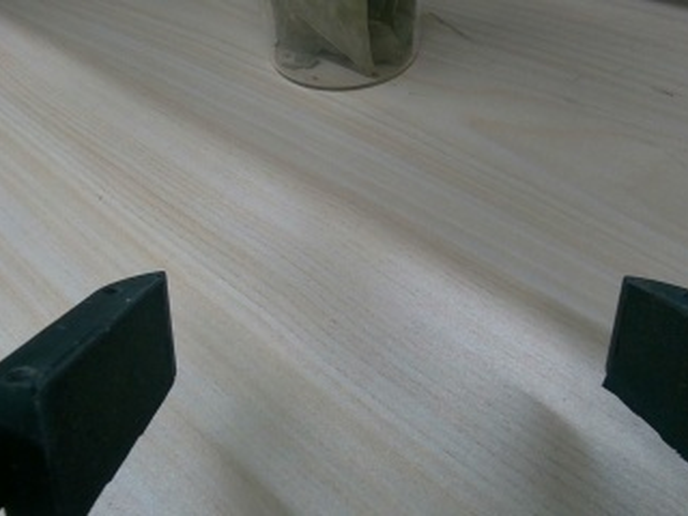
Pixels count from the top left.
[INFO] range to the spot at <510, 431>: 0.107 metres
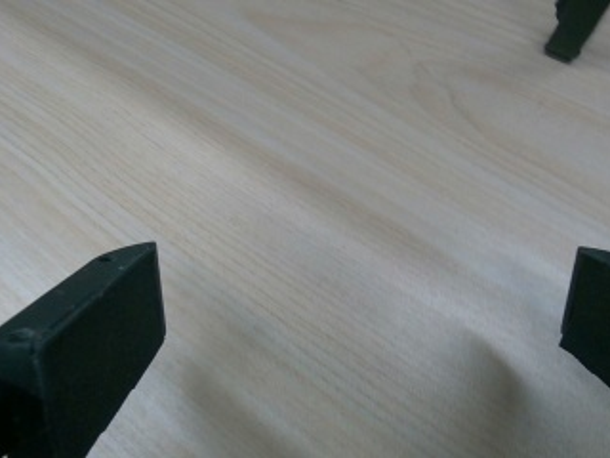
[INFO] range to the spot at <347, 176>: 0.136 metres
